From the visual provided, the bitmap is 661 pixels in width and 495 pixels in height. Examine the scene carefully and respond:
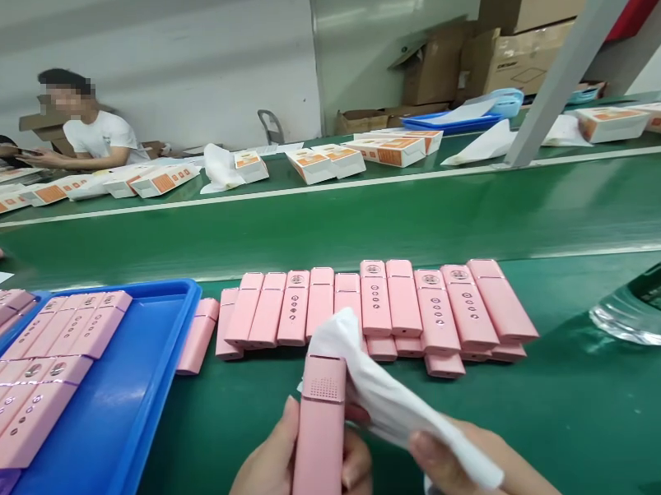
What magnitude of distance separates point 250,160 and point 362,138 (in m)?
0.395

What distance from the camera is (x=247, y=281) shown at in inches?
12.84

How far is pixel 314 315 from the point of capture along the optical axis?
11.19 inches

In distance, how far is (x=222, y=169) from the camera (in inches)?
31.01

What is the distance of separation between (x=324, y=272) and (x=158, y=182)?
737mm

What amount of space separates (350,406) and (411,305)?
145mm

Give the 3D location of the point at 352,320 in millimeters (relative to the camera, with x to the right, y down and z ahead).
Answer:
(16, 81, 220)

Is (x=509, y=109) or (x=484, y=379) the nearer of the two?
(x=484, y=379)

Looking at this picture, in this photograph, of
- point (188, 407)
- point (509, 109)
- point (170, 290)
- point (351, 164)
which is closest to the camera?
point (188, 407)

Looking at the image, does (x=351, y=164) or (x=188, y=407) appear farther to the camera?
(x=351, y=164)

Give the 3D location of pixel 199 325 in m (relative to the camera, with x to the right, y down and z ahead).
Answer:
(-0.166, 0.131, 0.297)

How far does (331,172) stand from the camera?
0.757 meters

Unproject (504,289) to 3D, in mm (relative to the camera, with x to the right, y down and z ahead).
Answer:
(179, 59, 312)

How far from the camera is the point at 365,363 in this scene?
173 millimetres

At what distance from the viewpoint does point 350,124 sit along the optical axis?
8.485 ft

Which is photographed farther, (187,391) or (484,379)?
(484,379)

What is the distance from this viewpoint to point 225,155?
0.865 metres

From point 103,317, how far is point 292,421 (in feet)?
0.998

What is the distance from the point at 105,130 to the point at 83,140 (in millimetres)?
184

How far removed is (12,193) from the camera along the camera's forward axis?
75.7 cm

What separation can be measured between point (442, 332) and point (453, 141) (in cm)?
101.3

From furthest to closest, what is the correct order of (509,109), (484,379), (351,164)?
(509,109), (351,164), (484,379)

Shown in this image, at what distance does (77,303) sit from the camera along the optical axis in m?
0.306
